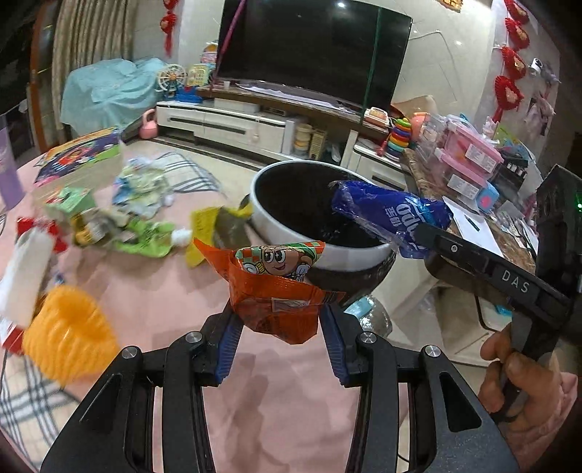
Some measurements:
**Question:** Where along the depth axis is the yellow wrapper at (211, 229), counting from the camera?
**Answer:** 17.7 cm

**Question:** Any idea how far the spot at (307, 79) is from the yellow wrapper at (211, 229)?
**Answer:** 135.3 cm

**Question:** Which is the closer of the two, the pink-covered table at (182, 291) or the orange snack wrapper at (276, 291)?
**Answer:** the orange snack wrapper

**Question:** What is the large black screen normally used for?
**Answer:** It is used for watching shows and videos.

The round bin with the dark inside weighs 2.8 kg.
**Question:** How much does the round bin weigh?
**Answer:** 2.8 kg

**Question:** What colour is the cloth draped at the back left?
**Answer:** The cloth is light blue.

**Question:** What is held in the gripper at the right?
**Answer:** A crumpled blue wrapper

